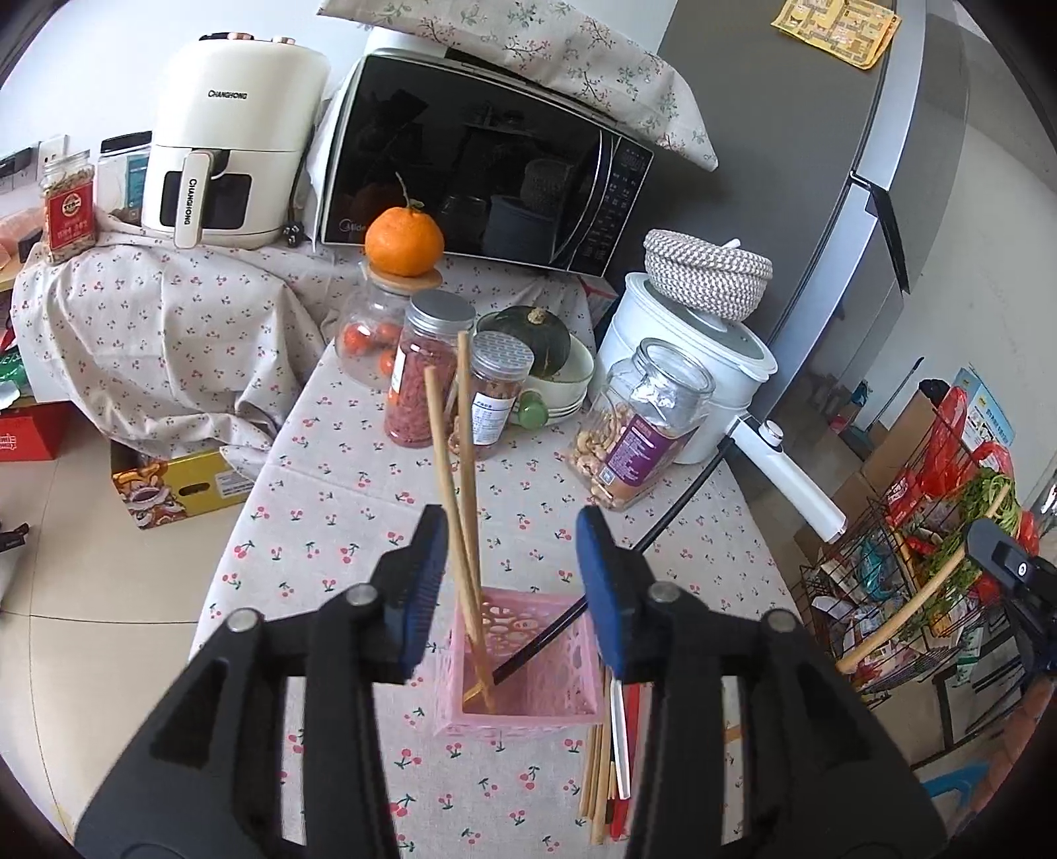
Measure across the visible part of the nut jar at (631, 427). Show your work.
Real span ≈ 17.1 cm
Opposite edges: (587, 485), (687, 354)
Span in the image = √((687 − 587)² + (485 − 354)²) = 165 px
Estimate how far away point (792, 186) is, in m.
0.47
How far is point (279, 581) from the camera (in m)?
0.24
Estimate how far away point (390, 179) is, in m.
0.40
